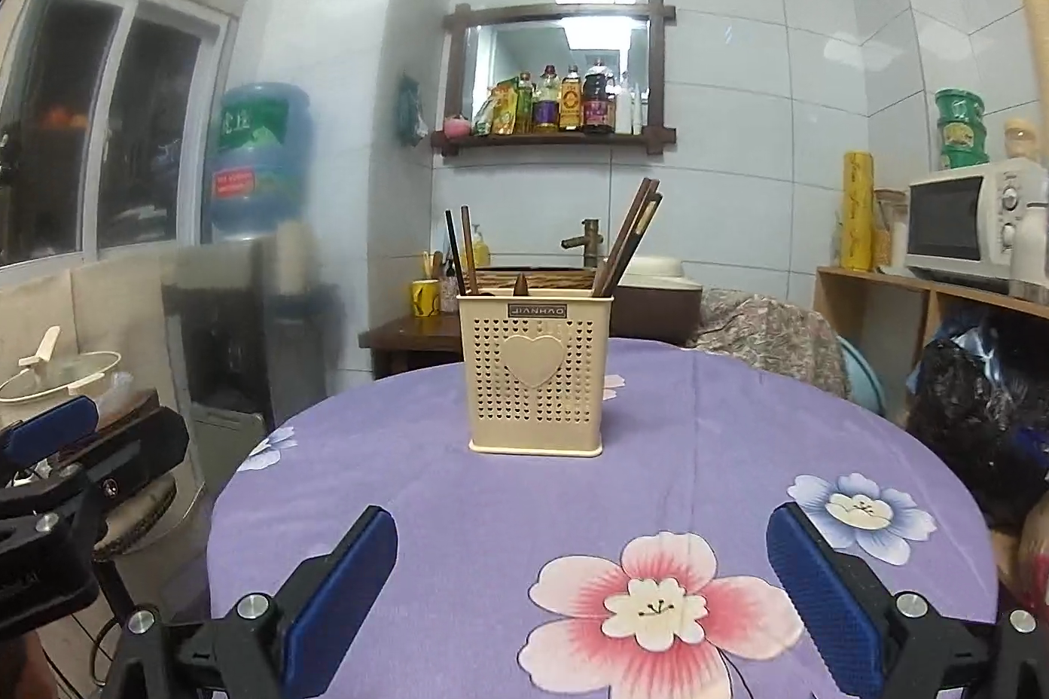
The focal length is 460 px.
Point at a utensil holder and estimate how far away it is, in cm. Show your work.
Location: (532, 354)
Edge pixels: (529, 453), (535, 289)
Span in pixels = √((535 - 529)² + (453 - 289)²) = 164 px
True span ≈ 16.1 cm
Depth = focal length · true span / span in pixels = 460 · 16.1 / 164 = 45.2 cm
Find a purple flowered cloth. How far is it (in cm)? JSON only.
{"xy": [582, 673], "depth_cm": 20.3}
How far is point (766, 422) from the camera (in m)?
0.535
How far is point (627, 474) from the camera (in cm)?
42.0
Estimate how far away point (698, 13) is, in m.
1.171
